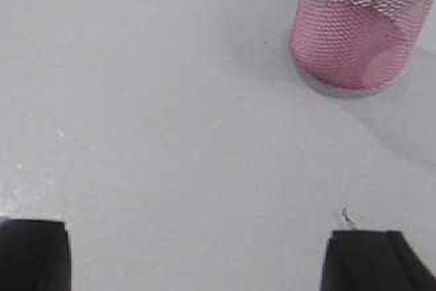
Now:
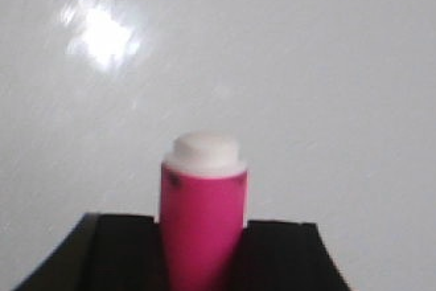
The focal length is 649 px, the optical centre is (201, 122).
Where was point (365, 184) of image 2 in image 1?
[38, 30]
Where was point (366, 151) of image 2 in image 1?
[37, 15]
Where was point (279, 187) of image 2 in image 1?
out of view
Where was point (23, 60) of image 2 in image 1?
out of view
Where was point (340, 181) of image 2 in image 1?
[23, 32]
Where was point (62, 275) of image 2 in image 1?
on the gripper
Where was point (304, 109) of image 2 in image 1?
out of view
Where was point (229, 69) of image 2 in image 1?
out of view
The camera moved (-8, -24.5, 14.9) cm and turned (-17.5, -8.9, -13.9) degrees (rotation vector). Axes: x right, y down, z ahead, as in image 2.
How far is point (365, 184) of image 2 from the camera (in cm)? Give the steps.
Same point in image 1: (38, 30)
Lens distortion: small
Corrected for the turn = (38, 30) rotated by (17.5, 8.9, 13.9) degrees = (185, -210)
Parallax in y = -210 - 184 = -394 px
Pixels from centre = -210 - 122 = -332 px
Depth = (focal length × move down - pixels from centre × move ahead) / parallax = (649 × (-24.5) - (-332) × 14.9) / (-394) = (-15900.5 - (-4946.8)) / (-394) = -10953.7 / (-394) = 27.8 cm
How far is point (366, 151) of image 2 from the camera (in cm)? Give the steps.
Same point in image 1: (37, 15)
Lens distortion: small
Corrected for the turn = (37, 15) rotated by (17.5, 8.9, 13.9) degrees = (187, -228)
Parallax in y = -228 - 151 = -379 px
Pixels from centre = -228 - 122 = -350 px
Depth = (focal length × move down - pixels from centre × move ahead) / parallax = (649 × (-24.5) - (-350) × 14.9) / (-379) = (-15900.5 - (-5215)) / (-379) = -10685.5 / (-379) = 28.2 cm
